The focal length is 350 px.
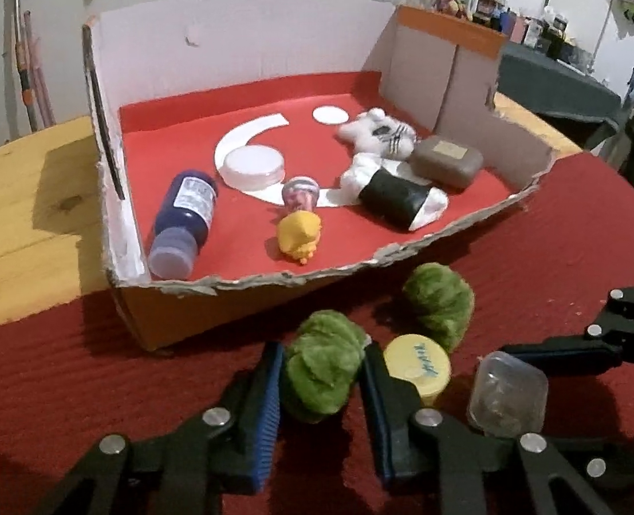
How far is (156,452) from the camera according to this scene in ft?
0.22

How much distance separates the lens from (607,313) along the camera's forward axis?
0.426 feet

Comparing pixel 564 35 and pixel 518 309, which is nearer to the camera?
pixel 518 309

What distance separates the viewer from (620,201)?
1.024 feet

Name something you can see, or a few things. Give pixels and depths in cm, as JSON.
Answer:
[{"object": "blue bottle", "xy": [184, 220], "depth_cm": 15.6}, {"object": "red cloth", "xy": [34, 396], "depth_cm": 11.4}, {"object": "green pompom", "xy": [321, 375], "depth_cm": 10.2}, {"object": "open cardboard box", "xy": [184, 316], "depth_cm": 12.6}]

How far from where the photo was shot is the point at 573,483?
46mm

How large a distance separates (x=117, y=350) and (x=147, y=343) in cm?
2.3

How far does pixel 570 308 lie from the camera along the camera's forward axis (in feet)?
0.61

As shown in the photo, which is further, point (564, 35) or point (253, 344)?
point (564, 35)

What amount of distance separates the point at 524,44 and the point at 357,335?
5.732ft

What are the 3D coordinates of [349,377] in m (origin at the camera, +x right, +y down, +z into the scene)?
(0.010, 0.037, 0.105)

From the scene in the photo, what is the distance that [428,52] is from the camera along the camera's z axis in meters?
0.29

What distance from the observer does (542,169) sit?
0.23 meters

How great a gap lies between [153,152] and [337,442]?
23.6 cm

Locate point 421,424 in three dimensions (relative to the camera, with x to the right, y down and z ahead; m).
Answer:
(0.024, 0.038, 0.071)

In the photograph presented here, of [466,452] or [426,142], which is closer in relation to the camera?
[466,452]

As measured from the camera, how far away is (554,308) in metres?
0.18

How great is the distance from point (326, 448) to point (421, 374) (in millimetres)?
48
